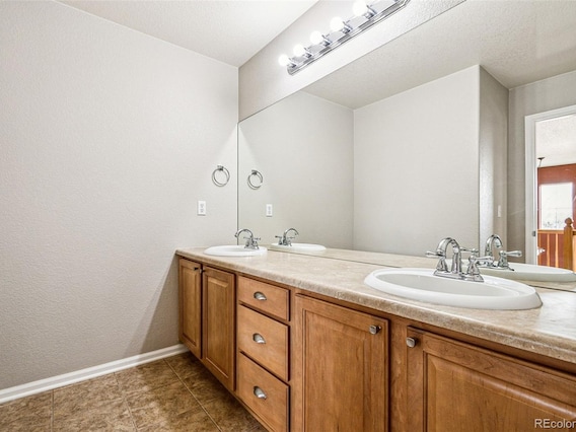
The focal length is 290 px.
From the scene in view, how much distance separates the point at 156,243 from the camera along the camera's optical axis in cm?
215

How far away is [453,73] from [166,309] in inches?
90.2

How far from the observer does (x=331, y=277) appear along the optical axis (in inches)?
45.6

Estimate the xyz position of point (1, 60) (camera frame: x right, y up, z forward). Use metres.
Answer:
(-1.64, 0.89, 1.60)

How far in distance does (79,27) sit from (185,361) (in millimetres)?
2387

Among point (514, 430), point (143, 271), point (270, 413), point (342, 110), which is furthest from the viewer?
point (143, 271)

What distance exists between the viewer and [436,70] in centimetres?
132

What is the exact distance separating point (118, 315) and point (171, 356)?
52 centimetres

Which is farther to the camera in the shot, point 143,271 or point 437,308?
point 143,271

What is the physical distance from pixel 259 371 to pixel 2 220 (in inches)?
65.4

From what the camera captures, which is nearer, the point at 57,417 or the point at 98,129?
the point at 57,417

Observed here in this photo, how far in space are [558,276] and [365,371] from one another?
73 cm

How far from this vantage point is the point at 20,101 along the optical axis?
1651 mm

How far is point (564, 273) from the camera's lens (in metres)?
1.01

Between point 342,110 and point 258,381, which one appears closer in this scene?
point 258,381

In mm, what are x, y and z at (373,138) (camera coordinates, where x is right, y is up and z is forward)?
(443, 404, 1542)

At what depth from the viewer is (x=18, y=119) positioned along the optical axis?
5.39ft

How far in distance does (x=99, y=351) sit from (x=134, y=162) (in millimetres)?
1307

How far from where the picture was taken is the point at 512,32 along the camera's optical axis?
44.2 inches

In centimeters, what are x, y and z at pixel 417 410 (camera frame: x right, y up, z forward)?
(34, -51, 78)

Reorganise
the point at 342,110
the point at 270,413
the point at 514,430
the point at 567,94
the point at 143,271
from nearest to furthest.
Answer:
the point at 514,430
the point at 567,94
the point at 270,413
the point at 342,110
the point at 143,271

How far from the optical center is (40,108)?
5.61 feet

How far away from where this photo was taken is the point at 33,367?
1688mm
